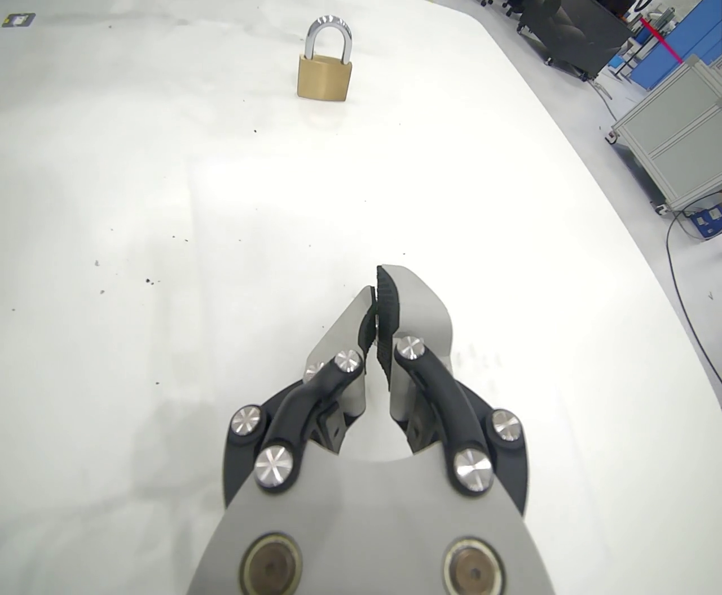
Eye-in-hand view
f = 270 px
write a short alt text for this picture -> a grey and black robot gripper points across a white table towards a brass padlock with a shiny shackle.
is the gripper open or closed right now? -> it's closed, or very nearly, with the fingertips together.
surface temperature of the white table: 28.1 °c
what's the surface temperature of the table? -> the table's surface is at 28.1 °c.
In the actual world, the surface at <459, 118> is how far from the lock seen at <325, 71> in centimeters? -> roughly 16.2 centimeters
What's the camera depth reading for the surface at <97, 417> in centimeters? -> roughly 11.3 centimeters
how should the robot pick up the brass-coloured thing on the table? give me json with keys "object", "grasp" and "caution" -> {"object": "padlock", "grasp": "open the fingers, move forward and close them on the two sides of the body", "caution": "the metal is smooth, so grip firmly and avoid tipping it over"}
how far is the surface at <97, 417> from the surface at <158, 359> in real life
I need it in centimeters. -> roughly 3.6 centimeters
Measure the surface at <386, 56> to the surface at <170, 60>, straight line. I need it in centimeters. -> roughly 23.9 centimeters
